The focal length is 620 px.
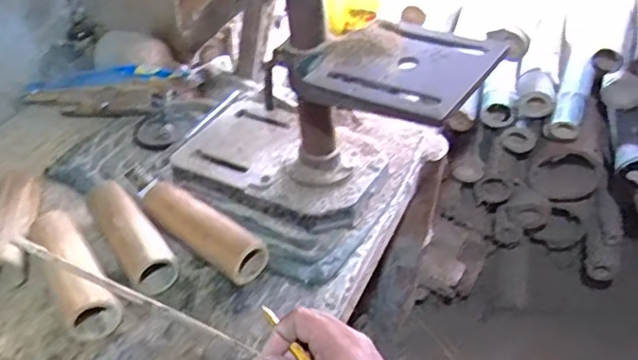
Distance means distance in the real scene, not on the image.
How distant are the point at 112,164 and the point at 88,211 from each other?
0.120 meters

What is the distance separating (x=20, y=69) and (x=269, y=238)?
0.581 metres

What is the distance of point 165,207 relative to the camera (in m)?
0.772

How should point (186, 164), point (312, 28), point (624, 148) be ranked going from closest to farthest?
point (312, 28) → point (186, 164) → point (624, 148)

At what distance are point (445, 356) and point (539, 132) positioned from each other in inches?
19.14

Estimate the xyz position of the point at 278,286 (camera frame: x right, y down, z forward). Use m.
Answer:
(-0.047, 0.125, 0.730)

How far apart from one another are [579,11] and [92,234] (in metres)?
1.039

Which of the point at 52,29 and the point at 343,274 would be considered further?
the point at 52,29

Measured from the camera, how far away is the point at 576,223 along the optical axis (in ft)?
4.237

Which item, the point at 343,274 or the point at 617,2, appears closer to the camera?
the point at 343,274

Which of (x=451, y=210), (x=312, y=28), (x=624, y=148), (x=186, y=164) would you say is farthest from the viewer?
(x=451, y=210)

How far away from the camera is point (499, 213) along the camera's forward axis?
125.0 centimetres

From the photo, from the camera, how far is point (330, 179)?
0.797 m

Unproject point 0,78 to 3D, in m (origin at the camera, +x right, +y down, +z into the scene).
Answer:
(-0.527, -0.168, 1.026)

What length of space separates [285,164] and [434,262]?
464 millimetres

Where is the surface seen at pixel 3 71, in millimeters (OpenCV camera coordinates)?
(-523, -179, 1028)

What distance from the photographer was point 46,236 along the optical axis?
28.93 inches

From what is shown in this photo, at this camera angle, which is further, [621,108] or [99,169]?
[621,108]

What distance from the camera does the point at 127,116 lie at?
3.392ft

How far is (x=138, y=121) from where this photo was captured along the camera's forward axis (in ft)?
3.356

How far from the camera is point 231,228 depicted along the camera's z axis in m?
0.740

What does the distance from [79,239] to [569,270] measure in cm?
105.2

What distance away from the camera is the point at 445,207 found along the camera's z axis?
1237 mm
